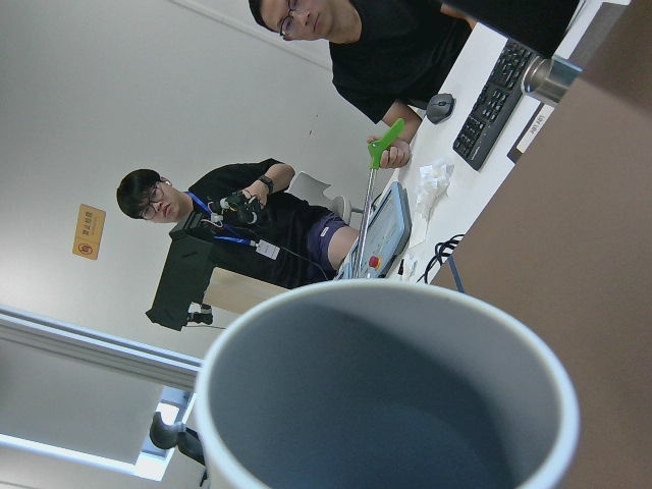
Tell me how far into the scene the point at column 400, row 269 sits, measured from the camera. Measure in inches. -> 42.3
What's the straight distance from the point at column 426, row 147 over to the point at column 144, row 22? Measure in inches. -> 69.1
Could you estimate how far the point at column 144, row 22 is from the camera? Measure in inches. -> 89.2
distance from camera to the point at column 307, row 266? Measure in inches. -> 72.7
